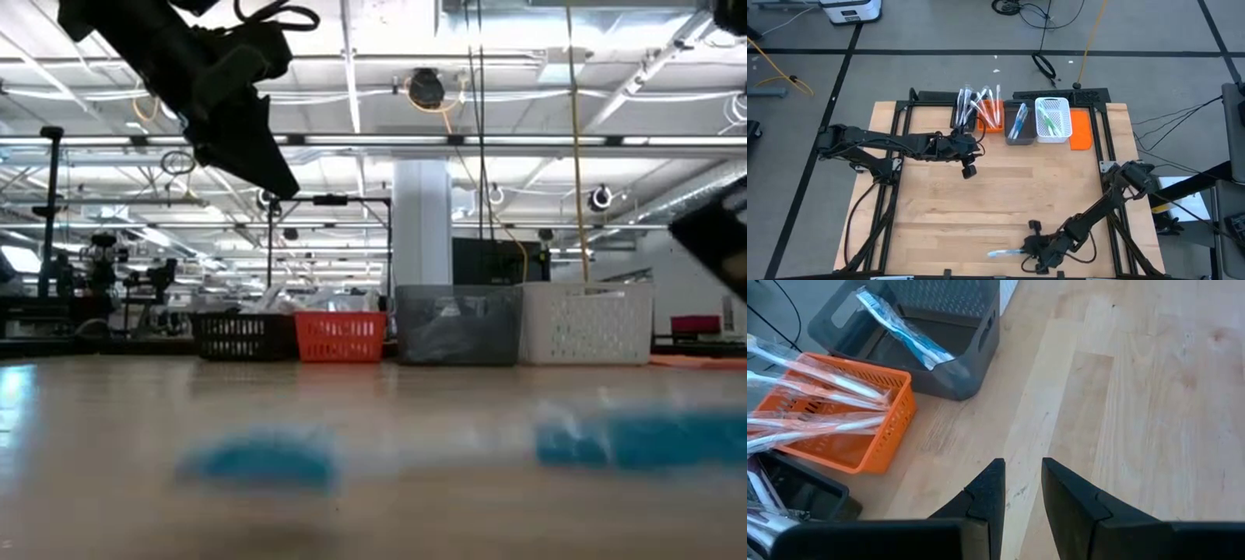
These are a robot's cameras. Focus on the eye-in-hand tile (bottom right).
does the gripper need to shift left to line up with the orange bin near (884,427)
Yes.
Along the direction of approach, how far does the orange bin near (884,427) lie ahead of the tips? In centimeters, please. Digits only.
12.9
